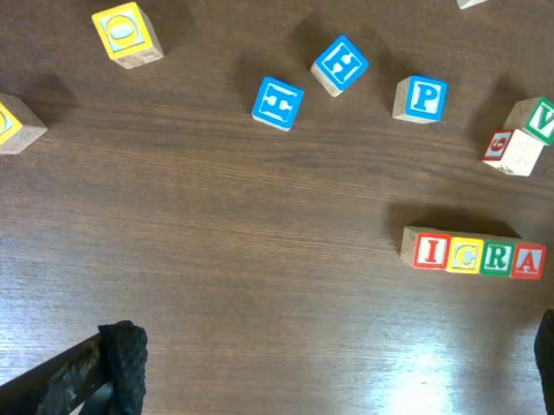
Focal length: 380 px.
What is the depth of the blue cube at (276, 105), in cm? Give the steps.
Real size ≈ 3.2 cm
Endpoints: (269, 125), (285, 83)
Size in pixels = √((285 − 269)² + (125 − 83)²) = 45 px
Depth = focal length × real size ÷ size in pixels = 380 × 3.2 ÷ 45 = 27.0 cm
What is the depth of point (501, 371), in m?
0.37
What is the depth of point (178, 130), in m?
0.29
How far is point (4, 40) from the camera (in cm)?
26.4
